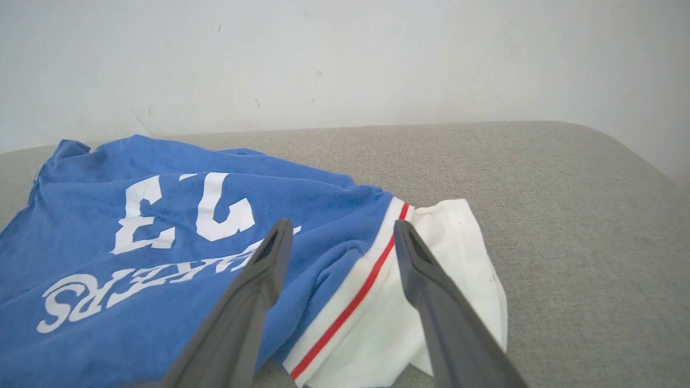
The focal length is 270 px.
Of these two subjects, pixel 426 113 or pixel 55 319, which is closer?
pixel 55 319

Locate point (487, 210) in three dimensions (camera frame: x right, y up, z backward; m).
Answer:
(0.131, -0.016, -0.240)

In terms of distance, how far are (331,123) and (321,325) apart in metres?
0.451

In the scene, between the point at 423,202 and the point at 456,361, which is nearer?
the point at 456,361

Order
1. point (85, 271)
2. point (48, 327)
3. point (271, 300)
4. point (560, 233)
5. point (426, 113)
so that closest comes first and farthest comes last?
point (271, 300)
point (48, 327)
point (85, 271)
point (560, 233)
point (426, 113)

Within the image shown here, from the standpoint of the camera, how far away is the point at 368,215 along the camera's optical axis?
214 mm

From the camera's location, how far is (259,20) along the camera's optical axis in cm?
42.3

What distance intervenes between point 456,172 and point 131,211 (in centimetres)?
32.7

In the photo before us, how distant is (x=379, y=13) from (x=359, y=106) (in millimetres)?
157

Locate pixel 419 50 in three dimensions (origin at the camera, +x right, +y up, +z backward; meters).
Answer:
(0.129, 0.239, -0.441)

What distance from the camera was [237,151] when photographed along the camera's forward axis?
0.303m

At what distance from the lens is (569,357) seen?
0.149 metres

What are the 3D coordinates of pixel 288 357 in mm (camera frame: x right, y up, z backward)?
(-29, -89, -144)

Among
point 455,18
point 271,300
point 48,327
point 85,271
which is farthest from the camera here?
point 455,18

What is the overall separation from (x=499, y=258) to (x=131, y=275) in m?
0.268

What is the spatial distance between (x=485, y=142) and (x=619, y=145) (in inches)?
7.11

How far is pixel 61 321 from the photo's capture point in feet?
0.507

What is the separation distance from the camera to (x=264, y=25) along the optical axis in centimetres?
42.8

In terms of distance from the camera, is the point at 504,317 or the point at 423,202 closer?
the point at 504,317

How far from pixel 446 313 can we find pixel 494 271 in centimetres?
13.8

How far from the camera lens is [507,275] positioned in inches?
7.46

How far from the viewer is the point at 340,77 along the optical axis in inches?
18.92

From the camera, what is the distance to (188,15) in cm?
42.3
